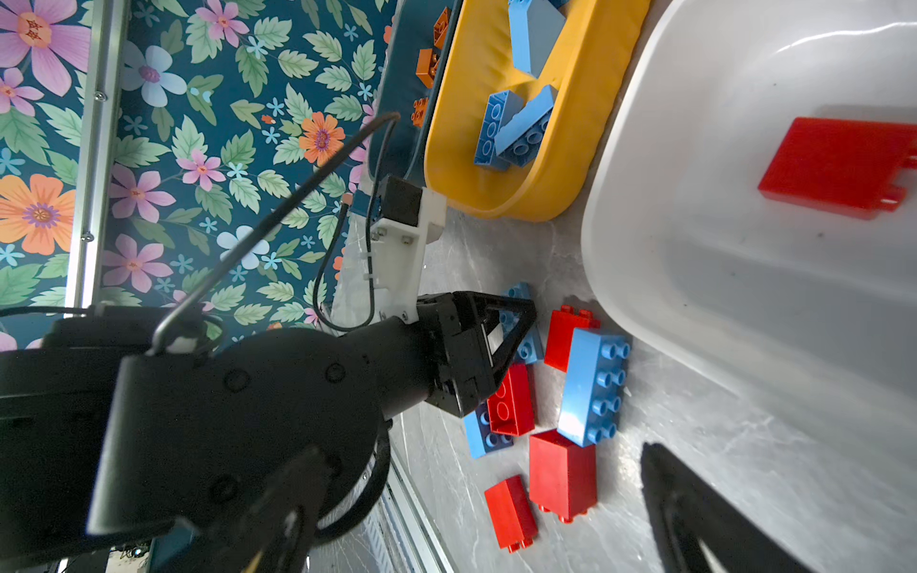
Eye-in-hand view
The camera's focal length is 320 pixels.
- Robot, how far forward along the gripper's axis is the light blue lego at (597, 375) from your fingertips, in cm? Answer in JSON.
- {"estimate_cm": 8.7}
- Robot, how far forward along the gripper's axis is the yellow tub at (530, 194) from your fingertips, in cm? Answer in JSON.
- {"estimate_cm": 14.9}
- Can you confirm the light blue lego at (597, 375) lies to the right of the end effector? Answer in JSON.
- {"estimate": true}
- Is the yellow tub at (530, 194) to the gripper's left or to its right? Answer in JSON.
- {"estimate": "right"}
